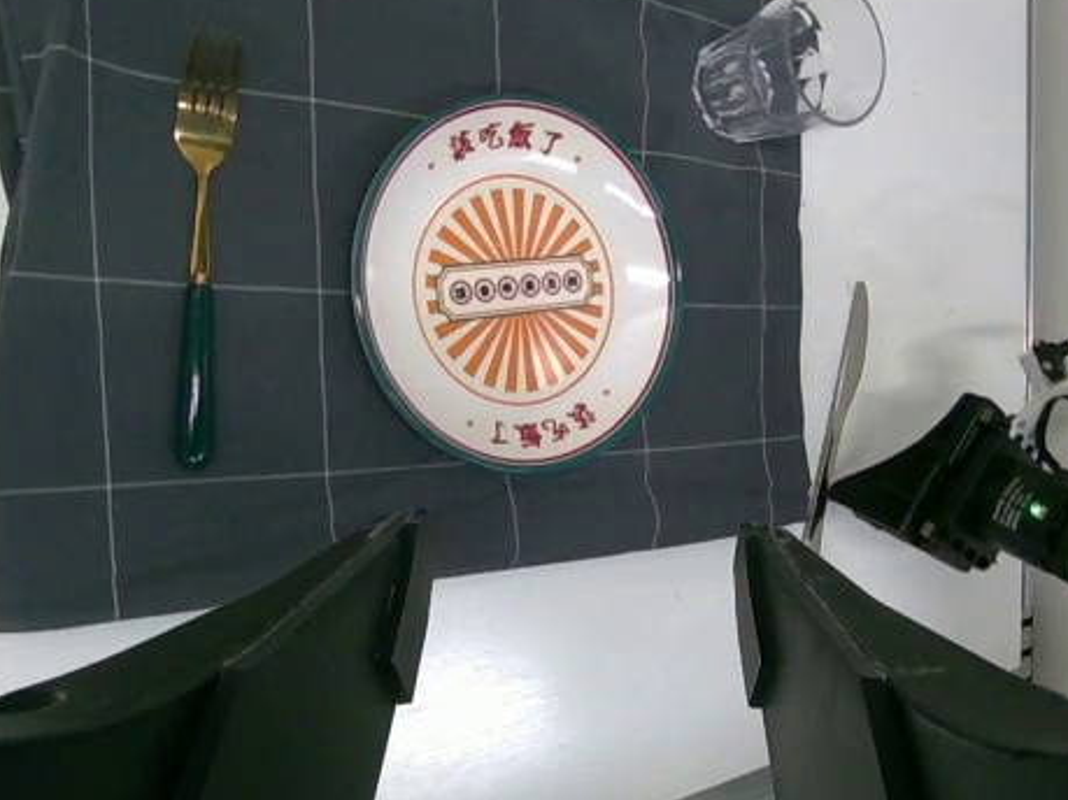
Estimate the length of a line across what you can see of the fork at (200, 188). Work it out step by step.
Physical size ~ 19.0 cm
Edges: (181, 465), (212, 36)
Size in pixels = sqrt((212 - 181)**2 + (465 - 36)**2) = 430 px
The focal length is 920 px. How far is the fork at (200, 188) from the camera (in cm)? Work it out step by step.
Distance = focal length * physical size / size in pixels = 920 * 19.0 / 430 = 40.7 cm
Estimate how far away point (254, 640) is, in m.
0.09
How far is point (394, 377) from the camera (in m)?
0.46
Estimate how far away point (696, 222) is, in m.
0.57
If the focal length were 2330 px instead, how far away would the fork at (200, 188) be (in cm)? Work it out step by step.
Distance = focal length * physical size / size in pixels = 2330 * 19.0 / 430 = 103.0 cm
